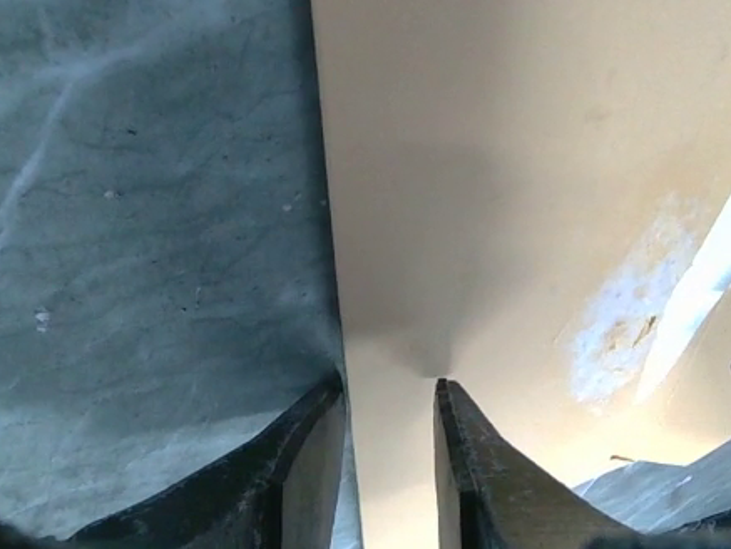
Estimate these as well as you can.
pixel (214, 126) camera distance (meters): 0.094
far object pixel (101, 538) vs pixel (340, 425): pixel (340, 425)
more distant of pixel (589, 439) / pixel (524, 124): pixel (589, 439)
